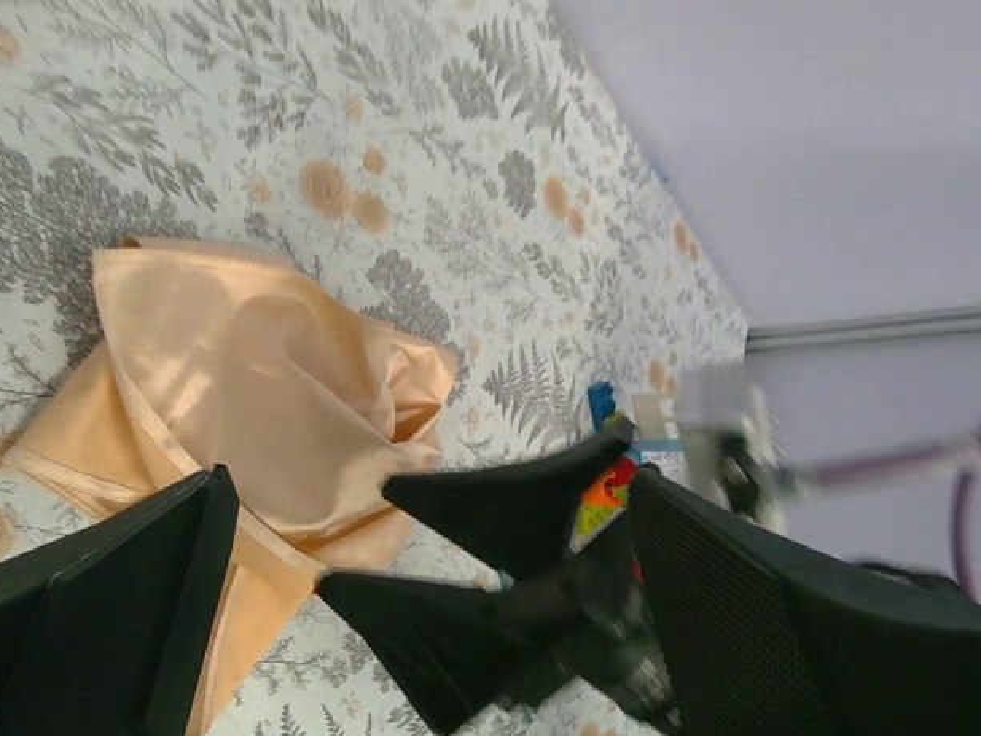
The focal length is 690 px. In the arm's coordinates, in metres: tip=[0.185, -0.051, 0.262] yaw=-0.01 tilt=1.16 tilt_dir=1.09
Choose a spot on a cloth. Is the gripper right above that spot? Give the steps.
Cloth: pixel (244, 378)
Spot straight below the gripper: (59, 458)
Error right in the picture ≈ 0.088 m
Error up in the picture ≈ 0.043 m
Picture right, in the arm's axes = (cos(yaw), sin(yaw)) = (cos(-0.01), sin(-0.01)) = (1.000, -0.010)
Picture up, in the arm's axes = (-sin(yaw), cos(yaw)) = (0.010, 1.000)
Move = error right × picture right + error up × picture up = 0.088 × (1.000, -0.010) + 0.043 × (0.010, 1.000) = (0.088, 0.042) m
Goal = tip + move = (0.185, -0.051) + (0.088, 0.042) = (0.273, -0.009) m
Length of the move = √(0.088² + 0.042²) = 0.098 m
Lined up (within 0.02 m)? 0.098 ≥ 0.02, so no
